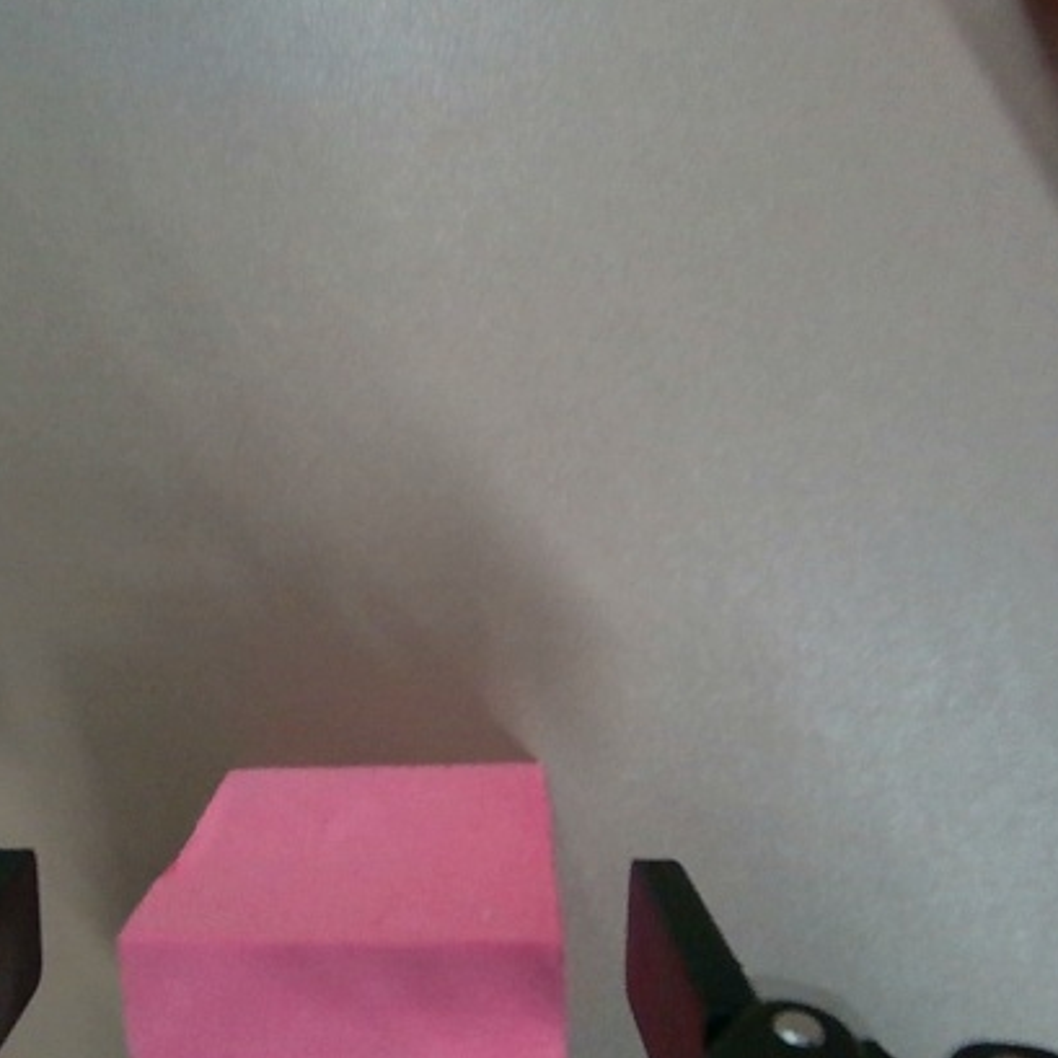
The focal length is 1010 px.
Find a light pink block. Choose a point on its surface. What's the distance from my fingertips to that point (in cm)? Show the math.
Where the fingertips would meet: pixel (335, 910), depth: about 16.4 cm
Light pink block: pixel (342, 966), depth: about 12.7 cm
Ahead = object depth - fingertip depth = 12.7 - 16.4 = -3.7 cm
Right of the fingertips: about 0.3 cm
Down from the fingertips: about -0.7 cm
Total distance = sqrt(ahead^2 + right^2 + down^2) = sqrt((-3.7)^2 + 0.3^2 + (-0.7)^2) = 3.8 cm
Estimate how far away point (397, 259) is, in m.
0.173
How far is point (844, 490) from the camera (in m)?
0.173
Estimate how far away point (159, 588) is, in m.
0.186
